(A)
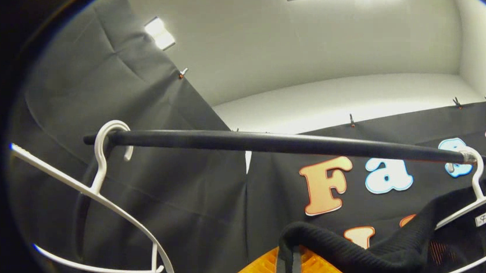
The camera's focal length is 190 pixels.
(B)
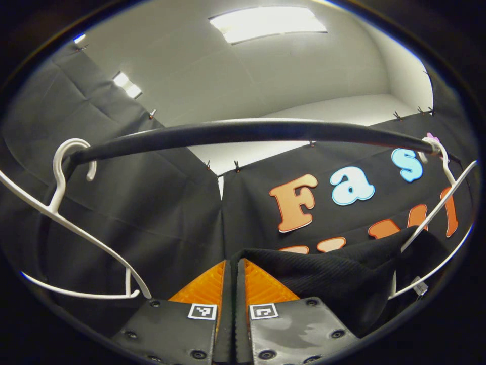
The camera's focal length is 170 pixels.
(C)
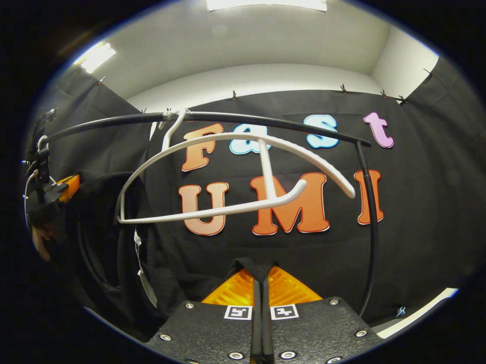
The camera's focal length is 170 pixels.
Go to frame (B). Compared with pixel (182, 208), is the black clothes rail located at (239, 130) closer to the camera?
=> Yes.
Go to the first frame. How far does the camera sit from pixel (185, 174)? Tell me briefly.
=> That's 0.719 meters.
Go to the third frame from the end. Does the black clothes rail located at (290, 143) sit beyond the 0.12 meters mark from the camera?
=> Yes.
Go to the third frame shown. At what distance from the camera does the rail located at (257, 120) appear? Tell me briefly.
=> About 0.272 meters from the camera.
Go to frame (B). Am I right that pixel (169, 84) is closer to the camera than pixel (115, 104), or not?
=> No.
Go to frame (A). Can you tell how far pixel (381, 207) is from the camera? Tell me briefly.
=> Approximately 0.535 meters.
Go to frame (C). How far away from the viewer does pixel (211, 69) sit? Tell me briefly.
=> That's 1.580 meters.
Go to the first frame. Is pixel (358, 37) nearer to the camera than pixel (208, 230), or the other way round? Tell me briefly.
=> Pixel (208, 230) sits closer.
